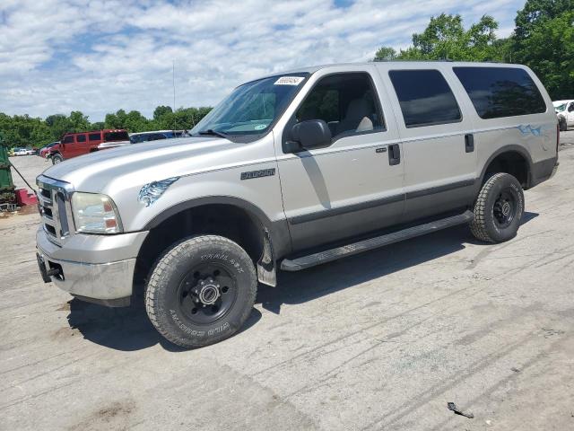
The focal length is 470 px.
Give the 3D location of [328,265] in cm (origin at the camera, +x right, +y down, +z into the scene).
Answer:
(47, 56, 529)

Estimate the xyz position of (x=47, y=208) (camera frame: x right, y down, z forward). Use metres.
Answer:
(-1.86, -0.05, 3.69)

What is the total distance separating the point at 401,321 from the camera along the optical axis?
12.2 feet

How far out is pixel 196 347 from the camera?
353 cm

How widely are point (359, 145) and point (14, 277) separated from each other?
441cm

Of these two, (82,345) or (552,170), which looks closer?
(82,345)

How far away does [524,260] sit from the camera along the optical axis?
192 inches

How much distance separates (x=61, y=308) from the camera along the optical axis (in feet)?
14.9

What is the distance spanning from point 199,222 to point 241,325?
35.2 inches

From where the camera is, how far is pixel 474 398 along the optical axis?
2676 millimetres

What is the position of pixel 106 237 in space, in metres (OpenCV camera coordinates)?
(-1.20, 0.15, 3.14)

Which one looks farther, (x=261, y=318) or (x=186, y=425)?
(x=261, y=318)

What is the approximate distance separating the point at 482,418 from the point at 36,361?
122 inches

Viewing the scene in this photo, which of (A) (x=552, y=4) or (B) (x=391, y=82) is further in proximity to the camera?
(A) (x=552, y=4)

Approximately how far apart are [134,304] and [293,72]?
2677 mm

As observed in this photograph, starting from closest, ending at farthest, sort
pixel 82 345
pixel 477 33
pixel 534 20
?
pixel 82 345 < pixel 477 33 < pixel 534 20

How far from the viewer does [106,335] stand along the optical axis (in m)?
3.92

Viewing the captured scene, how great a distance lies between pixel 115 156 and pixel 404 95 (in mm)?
2710

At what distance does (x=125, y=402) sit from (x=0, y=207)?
9.86 metres

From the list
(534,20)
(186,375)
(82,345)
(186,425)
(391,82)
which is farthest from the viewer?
(534,20)

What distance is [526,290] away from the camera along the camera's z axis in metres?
4.11

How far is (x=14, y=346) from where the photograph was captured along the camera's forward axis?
381 cm

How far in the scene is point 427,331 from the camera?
11.5ft
